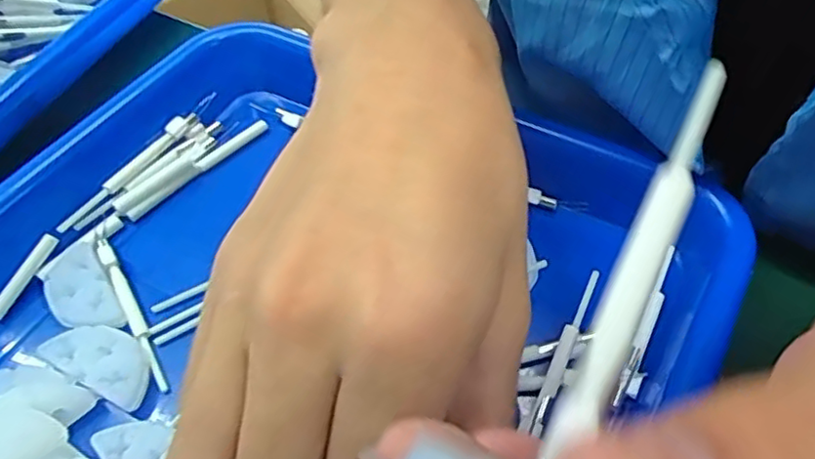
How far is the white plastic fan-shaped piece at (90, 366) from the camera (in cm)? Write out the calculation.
Edges: (42, 343), (141, 404)
Actual size ≈ 3.8 cm
Apparent size = √((141 - 42)² + (404 - 343)²) = 116 px
Focal length ≈ 630 px
Depth = focal length · actual size / apparent size = 630 · 3.8 / 116 = 20.6 cm
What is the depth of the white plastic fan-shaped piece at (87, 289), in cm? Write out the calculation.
Edges: (80, 240), (117, 327)
Actual size ≈ 3.3 cm
Apparent size = √((117 - 80)² + (327 - 240)²) = 95 px
Depth = focal length · actual size / apparent size = 630 · 3.3 / 95 = 21.9 cm
